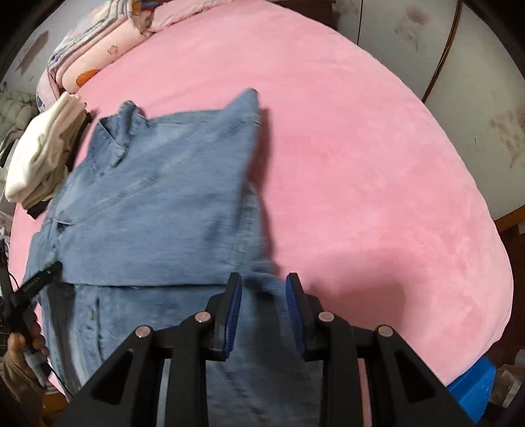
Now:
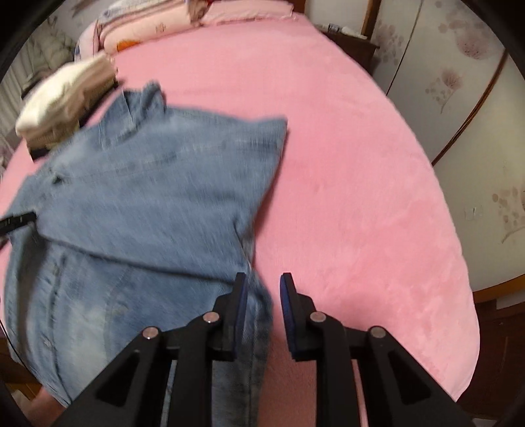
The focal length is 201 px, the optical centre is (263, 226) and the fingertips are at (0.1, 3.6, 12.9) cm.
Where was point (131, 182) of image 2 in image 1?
[124, 209]
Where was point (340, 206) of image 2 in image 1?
[354, 169]
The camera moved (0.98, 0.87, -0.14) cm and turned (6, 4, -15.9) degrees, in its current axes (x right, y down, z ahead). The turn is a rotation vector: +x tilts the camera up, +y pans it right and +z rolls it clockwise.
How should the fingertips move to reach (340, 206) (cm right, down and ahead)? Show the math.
In image 1: (354, 169)
Lens distortion: too large to triangulate
Estimated depth ≈ 20.4 cm
Right of the camera ≈ 8.3 cm
Down from the camera ≈ -2.1 cm
From the fingertips = (right, down, depth) - fingertips = (8.3, -2.1, 20.4) - (0.1, 3.6, 12.9) = (8.2, -5.7, 7.5) cm
Between the fingers? no
